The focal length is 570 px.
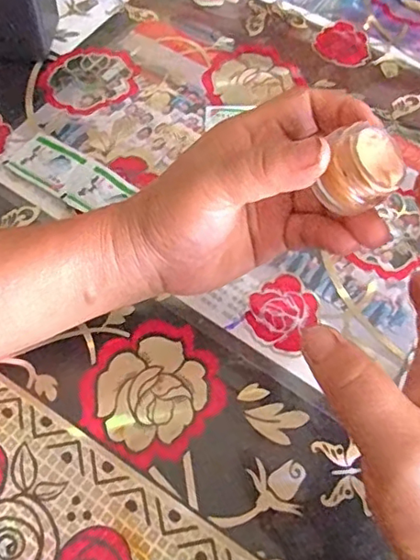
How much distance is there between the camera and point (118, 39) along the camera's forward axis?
454 mm

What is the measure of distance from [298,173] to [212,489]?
168 millimetres

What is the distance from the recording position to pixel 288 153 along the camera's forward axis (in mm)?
224

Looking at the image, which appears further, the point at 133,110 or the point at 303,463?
the point at 133,110

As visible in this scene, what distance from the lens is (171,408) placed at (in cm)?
31.6

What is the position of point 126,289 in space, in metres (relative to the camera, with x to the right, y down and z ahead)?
(-0.042, 0.004, 0.281)

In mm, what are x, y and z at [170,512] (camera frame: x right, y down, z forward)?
(-20, 114, 291)

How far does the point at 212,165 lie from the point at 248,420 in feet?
0.480

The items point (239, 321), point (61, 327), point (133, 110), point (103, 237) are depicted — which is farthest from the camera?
point (133, 110)

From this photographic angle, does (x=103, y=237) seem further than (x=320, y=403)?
No

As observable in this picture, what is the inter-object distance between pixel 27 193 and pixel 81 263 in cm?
13.4

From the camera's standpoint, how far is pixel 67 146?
39.4 centimetres

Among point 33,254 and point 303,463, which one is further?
point 303,463

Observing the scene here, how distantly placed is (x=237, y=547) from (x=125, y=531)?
5.4 cm

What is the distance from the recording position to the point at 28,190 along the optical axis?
14.83 inches

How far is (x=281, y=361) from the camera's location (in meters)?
0.333

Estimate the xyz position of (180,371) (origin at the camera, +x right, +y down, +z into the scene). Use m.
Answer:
(-0.017, 0.051, 0.327)

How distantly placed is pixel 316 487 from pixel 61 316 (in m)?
0.155

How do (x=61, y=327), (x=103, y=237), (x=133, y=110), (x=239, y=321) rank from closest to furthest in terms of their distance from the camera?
1. (x=103, y=237)
2. (x=61, y=327)
3. (x=239, y=321)
4. (x=133, y=110)

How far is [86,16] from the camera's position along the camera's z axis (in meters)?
0.466

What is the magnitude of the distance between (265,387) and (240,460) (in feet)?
0.136

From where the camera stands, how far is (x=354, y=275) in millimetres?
364

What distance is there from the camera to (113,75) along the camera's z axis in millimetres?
434
